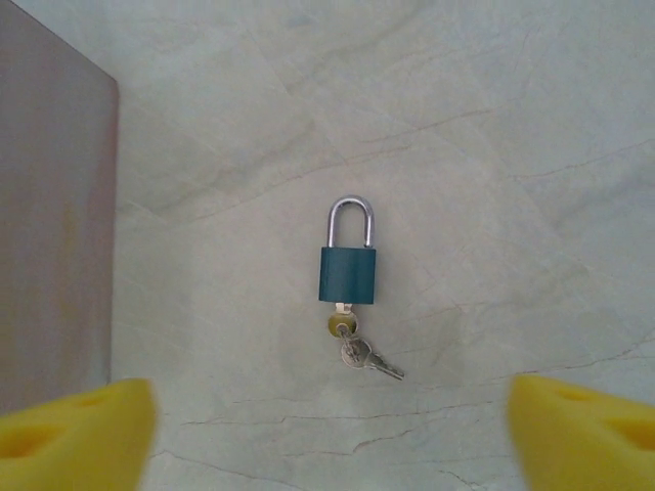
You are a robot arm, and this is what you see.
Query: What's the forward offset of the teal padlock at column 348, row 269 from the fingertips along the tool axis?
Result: 85 millimeters.
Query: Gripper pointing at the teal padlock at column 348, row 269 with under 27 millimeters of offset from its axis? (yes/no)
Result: Yes.
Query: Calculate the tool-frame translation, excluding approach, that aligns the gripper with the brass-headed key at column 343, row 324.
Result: Right by 7 millimeters, then down by 38 millimeters.
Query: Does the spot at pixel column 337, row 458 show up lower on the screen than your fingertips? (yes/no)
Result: Yes.
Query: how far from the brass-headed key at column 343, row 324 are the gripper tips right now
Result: 87 millimeters.
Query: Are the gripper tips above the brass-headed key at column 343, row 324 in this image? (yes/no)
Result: No.
